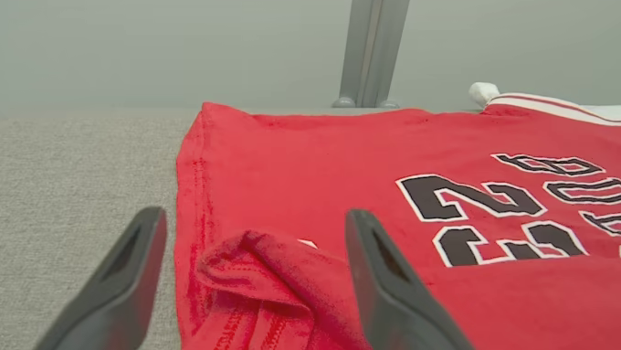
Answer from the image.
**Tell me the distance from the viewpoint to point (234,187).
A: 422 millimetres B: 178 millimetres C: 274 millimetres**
C

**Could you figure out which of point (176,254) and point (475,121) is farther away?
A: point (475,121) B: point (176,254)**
A

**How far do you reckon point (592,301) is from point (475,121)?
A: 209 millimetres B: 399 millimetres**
A

